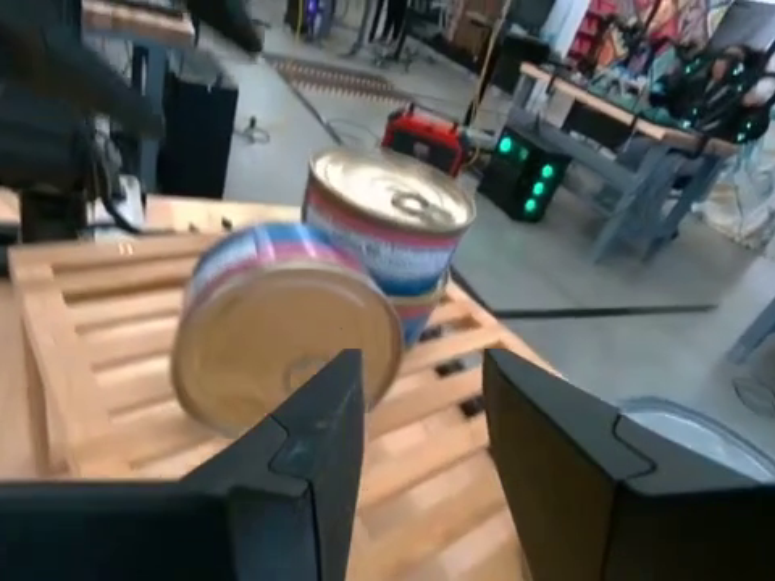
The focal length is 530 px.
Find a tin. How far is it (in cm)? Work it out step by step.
Position in the image: (288, 305)
Edge pixels: (174, 344), (388, 301)
Span in the image = sqrt((388 - 174)^2 + (344 - 301)^2) = 218 px
Actual span ≈ 7.8 cm
Depth = focal length * actual span / span in the image = 530 * 7.8 / 218 = 19.0 cm
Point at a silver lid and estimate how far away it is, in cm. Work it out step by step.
Position in the image: (388, 184)
Edge pixels: (314, 159), (474, 216)
Span in the image = sqrt((474 - 314)^2 + (216 - 159)^2) = 170 px
Actual span ≈ 8.5 cm
Depth = focal length * actual span / span in the image = 530 * 8.5 / 170 = 26.5 cm
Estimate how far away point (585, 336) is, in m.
2.461
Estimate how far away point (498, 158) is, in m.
3.668
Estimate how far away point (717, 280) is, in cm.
358.5
